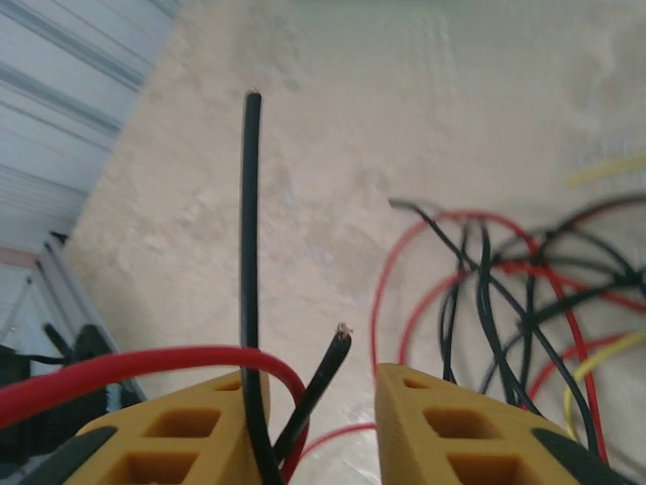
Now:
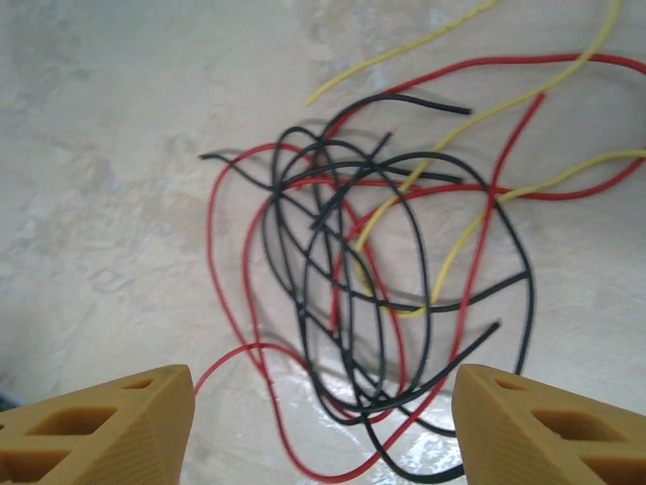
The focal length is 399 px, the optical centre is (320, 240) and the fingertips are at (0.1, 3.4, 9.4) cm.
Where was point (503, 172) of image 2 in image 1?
out of view
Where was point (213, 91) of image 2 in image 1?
[429, 134]
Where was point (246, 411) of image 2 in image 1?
out of view
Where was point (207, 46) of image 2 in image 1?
[436, 87]
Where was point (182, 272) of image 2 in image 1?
[331, 312]
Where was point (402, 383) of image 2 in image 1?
out of view
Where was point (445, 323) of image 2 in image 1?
out of view
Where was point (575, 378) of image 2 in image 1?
out of view
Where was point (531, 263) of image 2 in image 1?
out of view
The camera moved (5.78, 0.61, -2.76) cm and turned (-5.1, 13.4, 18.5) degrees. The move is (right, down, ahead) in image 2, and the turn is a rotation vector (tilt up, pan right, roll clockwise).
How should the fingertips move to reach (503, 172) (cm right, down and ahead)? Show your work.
Same point in image 1: out of view, so can't triangulate
Depth ≈ 20.2 cm
Right of the camera = (x − centre x) × depth ÷ focal length = (503 − 320) × 20.2 ÷ 399 = 9.3 cm
Down from the camera = (y − centre y) × depth ÷ focal length = (172 − 240) × 20.2 ÷ 399 = -3.4 cm
Offset = (right, down, depth) − fingertips = (9.3, -3.4, 20.2) − (0.1, 3.4, 9.4) = (9.2, -6.8, 10.8) cm
Between the fingers? no
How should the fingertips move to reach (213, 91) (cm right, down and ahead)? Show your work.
Same point in image 1: (429, 134)
Lens distortion: small
Corrected for the turn = (429, 134) rotated by (5.1, -13.4, -18.5) degrees = (292, 84)
Parallax in x = 292 − 213 = 79 px
Pixels from centre = 292 − 320 = -28 px
Depth = (focal length × move right − pixels from centre × move ahead) ÷ parallax = (399 × 5.78 − (-28) × (-2.76)) ÷ 79 = (2306.22 − 77.28) ÷ 79 = 2228.94 ÷ 79 = 28.2 cm
Right of the camera = (x − centre x) × depth ÷ focal length = (213 − 320) × 28.2 ÷ 399 = -7.6 cm
Down from the camera = (y − centre y) × depth ÷ focal length = (91 − 240) × 28.2 ÷ 399 = -10.5 cm
Offset = (right, down, depth) − fingertips = (-7.6, -10.5, 28.2) − (0.1, 3.4, 9.4) = (-7.7, -13.9, 18.8) cm
Between the fingers? no
